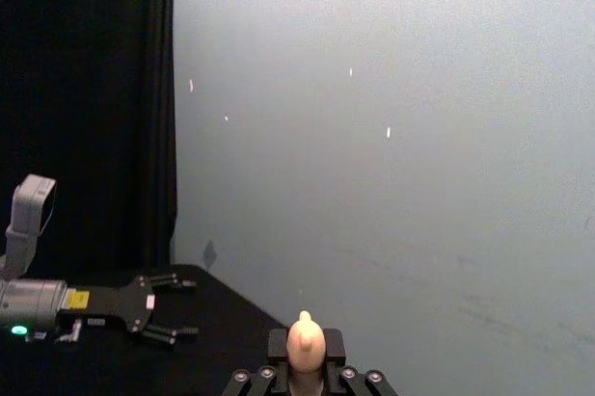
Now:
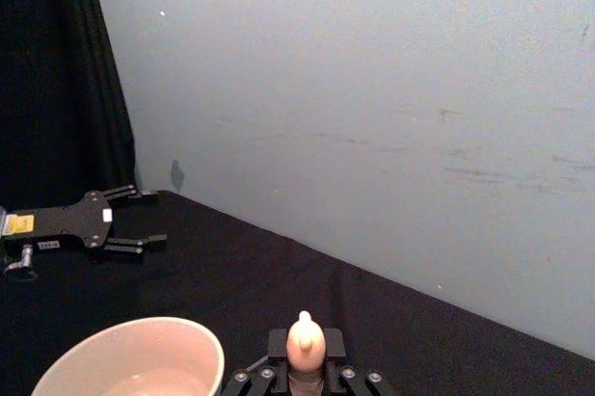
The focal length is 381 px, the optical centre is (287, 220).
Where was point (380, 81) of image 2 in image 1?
[408, 220]
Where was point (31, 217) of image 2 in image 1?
[87, 294]
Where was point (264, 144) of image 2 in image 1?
[296, 247]
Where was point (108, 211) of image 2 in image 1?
[151, 298]
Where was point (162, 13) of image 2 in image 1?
[226, 118]
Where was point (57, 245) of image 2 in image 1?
[103, 323]
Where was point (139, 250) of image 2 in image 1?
[172, 341]
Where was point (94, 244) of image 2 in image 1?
[135, 328]
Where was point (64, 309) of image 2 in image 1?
[87, 377]
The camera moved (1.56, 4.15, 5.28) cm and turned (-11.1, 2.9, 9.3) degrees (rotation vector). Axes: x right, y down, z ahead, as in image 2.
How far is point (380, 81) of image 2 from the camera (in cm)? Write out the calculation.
Match in image 1: (408, 220)
Lens distortion: small
Corrected for the turn = (408, 220) rotated by (11.1, -2.9, -9.3) degrees = (382, 128)
Shift in y = 128 − 81 = 47 px
Pixels from centre = 128 − 220 = -92 px
Depth = (focal length × move down − pixels from centre × move ahead) / shift = (381 × 4.15 − (-92) × 5.28) / 47 = (1581.15 − (-485.76)) / 47 = 2066.91 / 47 = 44.0 cm
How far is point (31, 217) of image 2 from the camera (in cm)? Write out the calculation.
Match in image 1: (87, 294)
Lens distortion: small
Corrected for the turn = (87, 294) rotated by (11.1, -2.9, -9.3) degrees = (76, 253)
Shift in x = 76 − 31 = 45 px
Pixels from centre = 76 − 287 = -211 px
Depth = (focal length × move right − pixels from centre × move ahead) / shift = (381 × 1.56 − (-211) × 5.28) / 45 = (594.36 − (-1114.08)) / 45 = 1708.44 / 45 = 38.0 cm
